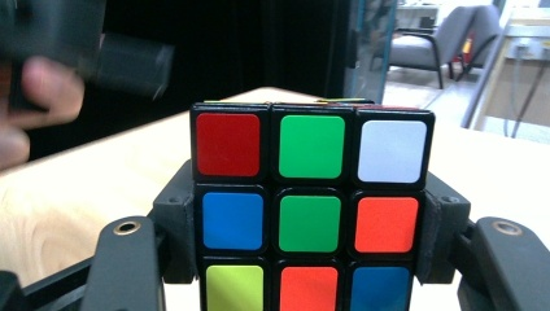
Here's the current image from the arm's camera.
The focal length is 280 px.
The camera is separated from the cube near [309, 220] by 7.4 cm.
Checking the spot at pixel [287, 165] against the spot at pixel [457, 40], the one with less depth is the spot at pixel [287, 165].
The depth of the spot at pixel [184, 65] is 109.7 cm.
